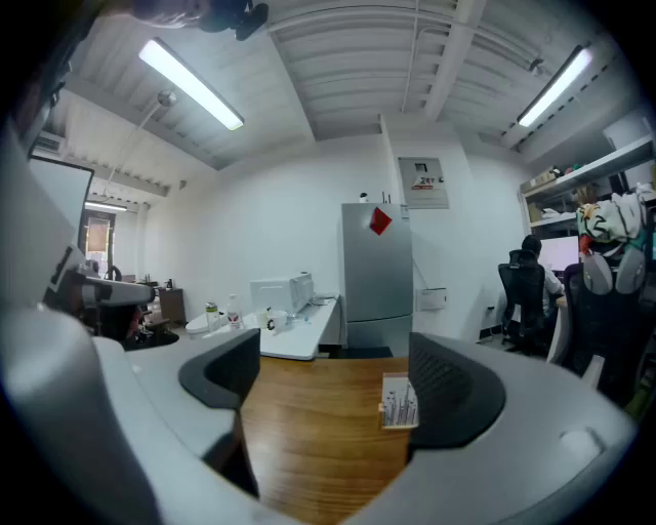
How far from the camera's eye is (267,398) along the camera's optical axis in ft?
1.125

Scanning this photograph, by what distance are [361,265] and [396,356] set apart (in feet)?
2.564

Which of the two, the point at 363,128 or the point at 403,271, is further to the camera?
the point at 363,128

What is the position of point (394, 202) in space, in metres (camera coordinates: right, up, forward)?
(0.701, 0.635, 1.569)

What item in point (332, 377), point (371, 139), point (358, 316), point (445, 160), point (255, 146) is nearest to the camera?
point (332, 377)

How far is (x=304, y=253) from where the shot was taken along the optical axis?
5.816ft

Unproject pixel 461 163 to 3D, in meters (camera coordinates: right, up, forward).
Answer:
(1.508, 1.111, 1.279)

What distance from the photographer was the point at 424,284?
1346mm

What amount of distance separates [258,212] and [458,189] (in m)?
2.412

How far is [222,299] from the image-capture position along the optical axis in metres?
2.034

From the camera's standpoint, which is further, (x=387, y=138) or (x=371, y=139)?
(x=371, y=139)

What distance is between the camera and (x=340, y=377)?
17.24 inches

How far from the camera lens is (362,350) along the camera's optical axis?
3.322 feet

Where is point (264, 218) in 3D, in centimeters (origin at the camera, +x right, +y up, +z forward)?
(-84.6, 54.0, 189.2)

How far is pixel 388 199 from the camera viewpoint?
1436 mm

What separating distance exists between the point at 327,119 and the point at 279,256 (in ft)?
6.249

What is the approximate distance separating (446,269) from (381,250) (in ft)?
2.709

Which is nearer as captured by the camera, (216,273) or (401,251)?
(401,251)

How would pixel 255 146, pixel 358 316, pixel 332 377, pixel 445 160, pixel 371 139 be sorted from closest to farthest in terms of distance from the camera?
pixel 332 377 → pixel 358 316 → pixel 445 160 → pixel 371 139 → pixel 255 146

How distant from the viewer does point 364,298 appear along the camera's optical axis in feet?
3.464

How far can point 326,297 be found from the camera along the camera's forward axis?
4.727 feet

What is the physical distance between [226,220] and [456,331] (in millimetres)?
3256

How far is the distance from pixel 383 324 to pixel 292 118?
2496mm
